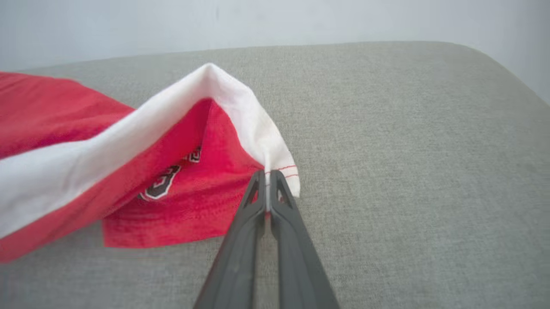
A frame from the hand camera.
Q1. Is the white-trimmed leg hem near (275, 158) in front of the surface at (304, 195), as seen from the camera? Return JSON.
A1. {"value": true}

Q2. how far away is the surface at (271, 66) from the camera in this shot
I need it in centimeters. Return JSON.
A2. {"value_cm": 24.1}

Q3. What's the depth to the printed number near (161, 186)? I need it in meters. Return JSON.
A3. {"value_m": 0.122}

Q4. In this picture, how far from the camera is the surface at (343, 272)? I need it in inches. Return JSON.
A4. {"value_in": 4.5}

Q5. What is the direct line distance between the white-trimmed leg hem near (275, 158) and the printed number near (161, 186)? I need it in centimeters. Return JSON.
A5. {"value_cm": 7.0}

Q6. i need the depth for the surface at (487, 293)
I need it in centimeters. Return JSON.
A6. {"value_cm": 10.8}

